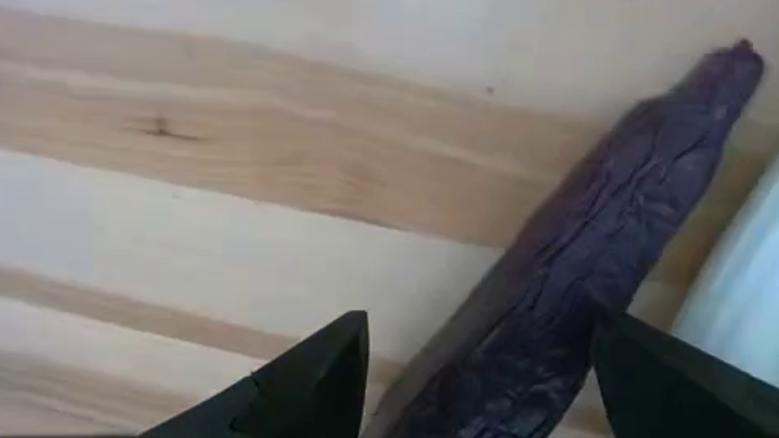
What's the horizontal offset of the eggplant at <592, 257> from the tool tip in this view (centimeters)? 2.1 centimetres right
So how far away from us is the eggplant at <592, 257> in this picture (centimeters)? ~10.5 centimetres
